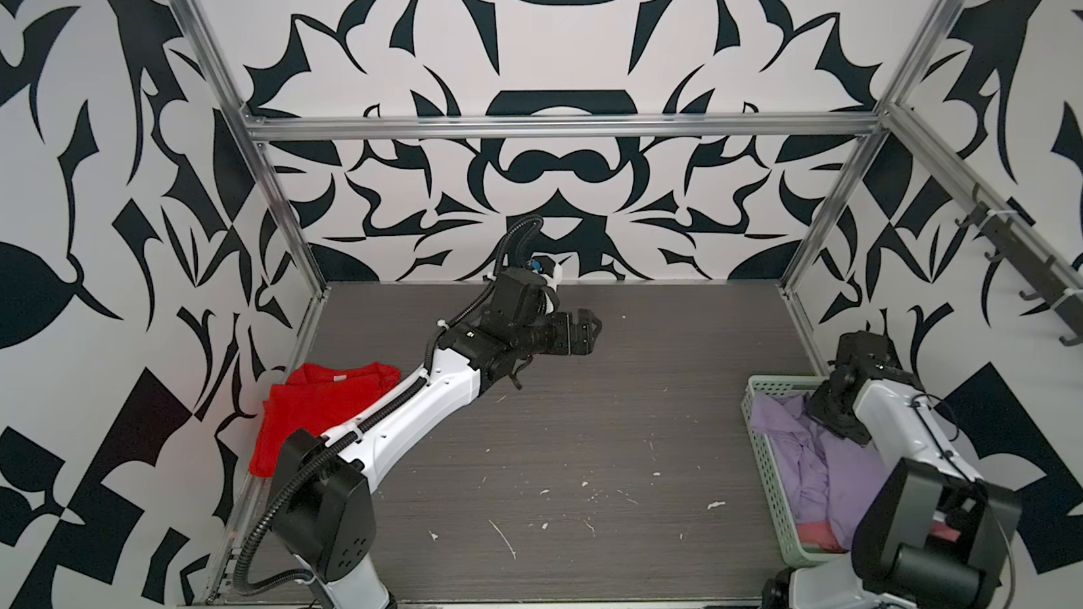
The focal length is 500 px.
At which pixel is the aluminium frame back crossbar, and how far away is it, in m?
(262, 131), 0.953 m
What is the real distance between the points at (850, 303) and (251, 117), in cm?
126.2
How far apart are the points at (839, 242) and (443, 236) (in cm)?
88.2
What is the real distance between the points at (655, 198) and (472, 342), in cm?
69.0
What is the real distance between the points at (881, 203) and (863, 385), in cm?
53.9
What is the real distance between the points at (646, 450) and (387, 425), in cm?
60.4
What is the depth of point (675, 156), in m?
1.031
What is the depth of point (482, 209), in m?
1.131
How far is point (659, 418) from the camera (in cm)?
100.0
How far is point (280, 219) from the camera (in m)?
1.101
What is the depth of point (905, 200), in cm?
90.7
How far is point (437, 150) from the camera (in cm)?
101.7
